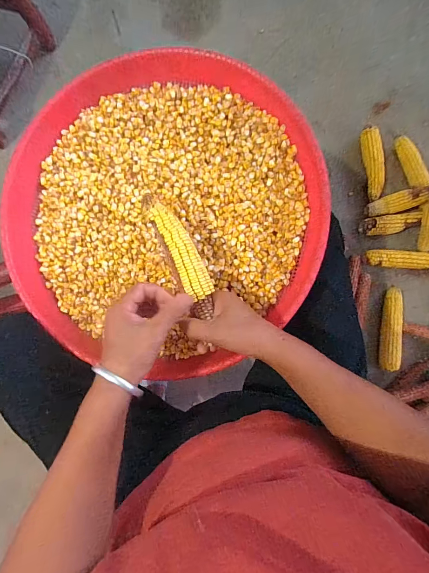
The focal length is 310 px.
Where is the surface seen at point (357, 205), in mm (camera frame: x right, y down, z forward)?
(384, -218, 830)

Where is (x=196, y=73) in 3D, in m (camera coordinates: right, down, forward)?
(-0.027, -0.324, 0.471)

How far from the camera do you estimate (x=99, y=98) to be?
489 millimetres

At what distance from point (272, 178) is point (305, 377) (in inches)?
11.30

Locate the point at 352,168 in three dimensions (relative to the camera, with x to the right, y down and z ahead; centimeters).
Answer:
(37.9, -32.1, 84.7)

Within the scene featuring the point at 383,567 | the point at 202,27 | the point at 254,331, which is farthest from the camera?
the point at 202,27

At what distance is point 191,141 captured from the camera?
1.578 ft

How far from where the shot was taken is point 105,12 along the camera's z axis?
0.94 m

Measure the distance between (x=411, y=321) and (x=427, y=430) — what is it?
63.0 centimetres

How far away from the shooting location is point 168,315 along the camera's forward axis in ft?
1.12

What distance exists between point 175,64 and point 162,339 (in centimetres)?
41.2

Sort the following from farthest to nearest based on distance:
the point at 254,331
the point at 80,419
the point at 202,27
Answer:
the point at 202,27 > the point at 254,331 > the point at 80,419

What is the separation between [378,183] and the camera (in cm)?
81.7

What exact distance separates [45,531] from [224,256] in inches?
14.20

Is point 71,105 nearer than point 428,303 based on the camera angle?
Yes

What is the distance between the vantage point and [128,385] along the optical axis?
1.066 feet

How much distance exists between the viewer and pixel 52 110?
47.0 centimetres

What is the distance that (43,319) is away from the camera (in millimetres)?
438

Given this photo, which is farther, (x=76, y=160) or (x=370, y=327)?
(x=370, y=327)

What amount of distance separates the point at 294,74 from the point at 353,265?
23.15 inches

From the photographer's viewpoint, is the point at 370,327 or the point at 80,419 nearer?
the point at 80,419

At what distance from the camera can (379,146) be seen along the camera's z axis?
80.9cm

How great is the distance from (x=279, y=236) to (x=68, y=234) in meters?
0.33
